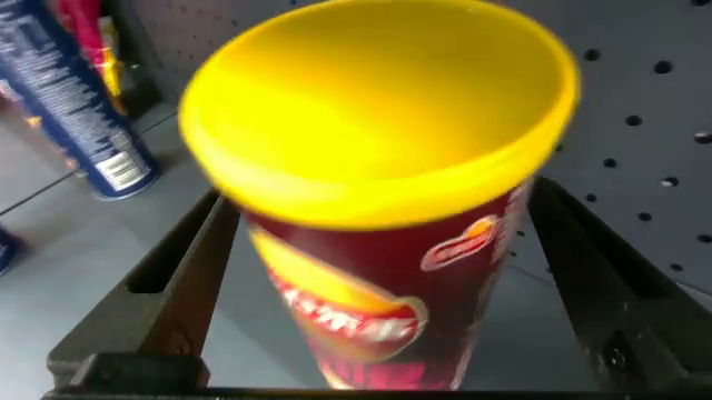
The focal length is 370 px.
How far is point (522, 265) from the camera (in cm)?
26.4
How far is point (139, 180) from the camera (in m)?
0.36
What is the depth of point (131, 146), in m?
0.34
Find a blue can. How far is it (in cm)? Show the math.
Location: (50, 77)
Edges: (42, 118), (99, 74)
Size in the image = √((99 - 42)² + (118 - 74)²) = 72 px
Actual size ≈ 5.5 cm
Distance from the camera = focal length · actual size / size in the image = 370 · 5.5 / 72 = 28.3 cm
